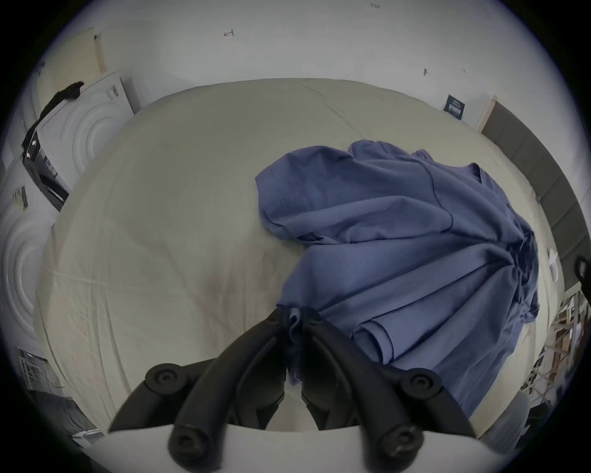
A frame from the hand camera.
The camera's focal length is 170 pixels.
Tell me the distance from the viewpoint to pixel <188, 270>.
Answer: 12.7 centimeters
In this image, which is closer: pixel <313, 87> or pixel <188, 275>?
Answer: pixel <188, 275>
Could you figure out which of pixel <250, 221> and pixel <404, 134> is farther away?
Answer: pixel <404, 134>
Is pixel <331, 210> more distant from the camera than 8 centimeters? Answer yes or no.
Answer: yes
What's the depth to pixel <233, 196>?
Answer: 16.5 centimeters
